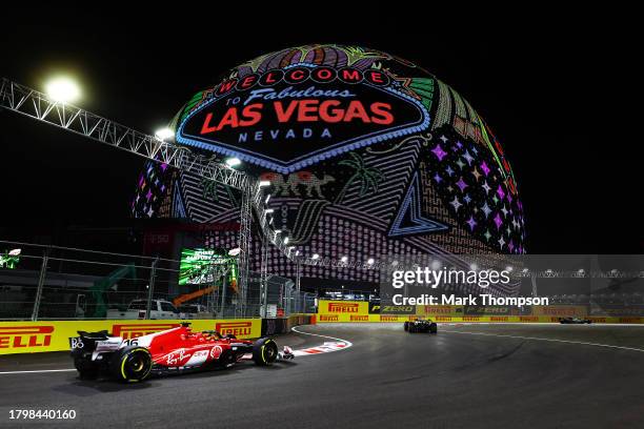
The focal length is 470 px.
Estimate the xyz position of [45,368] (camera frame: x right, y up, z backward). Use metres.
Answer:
(-5.62, -3.14, -9.50)

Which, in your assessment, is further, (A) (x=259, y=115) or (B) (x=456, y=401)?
(A) (x=259, y=115)

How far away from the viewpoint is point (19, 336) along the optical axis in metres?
11.5

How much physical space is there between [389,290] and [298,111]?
108 ft

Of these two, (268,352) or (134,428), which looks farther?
(268,352)

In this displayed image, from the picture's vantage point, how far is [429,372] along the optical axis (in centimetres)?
1007

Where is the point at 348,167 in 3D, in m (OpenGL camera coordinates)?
(4.46, 7.78, -77.56)

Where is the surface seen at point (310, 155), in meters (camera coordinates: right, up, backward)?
(-1.77, 9.53, -74.81)

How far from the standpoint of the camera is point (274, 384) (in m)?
8.27

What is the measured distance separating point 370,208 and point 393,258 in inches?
360

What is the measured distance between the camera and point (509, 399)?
7180 millimetres

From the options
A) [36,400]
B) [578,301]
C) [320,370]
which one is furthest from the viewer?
[578,301]

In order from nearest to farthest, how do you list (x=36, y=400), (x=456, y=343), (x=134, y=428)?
(x=134, y=428) < (x=36, y=400) < (x=456, y=343)

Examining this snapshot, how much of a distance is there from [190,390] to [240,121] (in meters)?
73.5

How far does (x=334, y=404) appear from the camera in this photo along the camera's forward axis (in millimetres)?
6633

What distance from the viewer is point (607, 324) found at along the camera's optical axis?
53.1 metres

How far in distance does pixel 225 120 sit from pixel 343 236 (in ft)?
91.6

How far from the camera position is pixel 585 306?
5728 centimetres

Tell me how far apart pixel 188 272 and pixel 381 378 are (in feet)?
32.1

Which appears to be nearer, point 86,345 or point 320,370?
point 86,345

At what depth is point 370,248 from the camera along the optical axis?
259ft

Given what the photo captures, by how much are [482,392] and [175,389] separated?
5.03m

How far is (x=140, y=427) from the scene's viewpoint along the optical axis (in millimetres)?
5184
